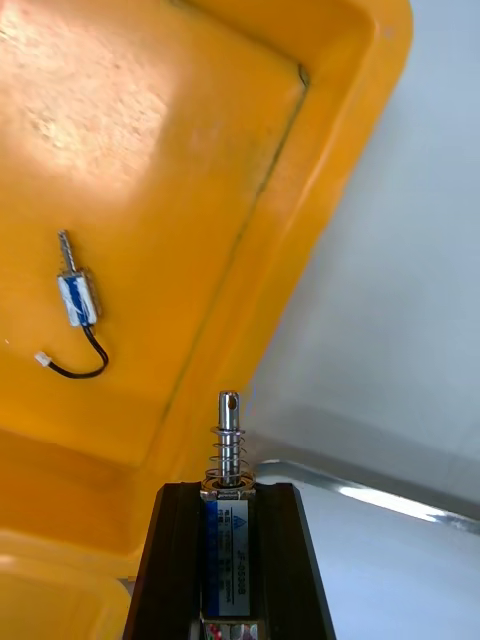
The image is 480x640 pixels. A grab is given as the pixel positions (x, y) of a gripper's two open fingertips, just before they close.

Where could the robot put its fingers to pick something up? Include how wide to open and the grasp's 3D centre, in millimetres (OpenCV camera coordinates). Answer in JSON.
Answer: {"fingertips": [[53, 310], [117, 297]], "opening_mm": 38, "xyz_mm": [-85, -4, 231]}

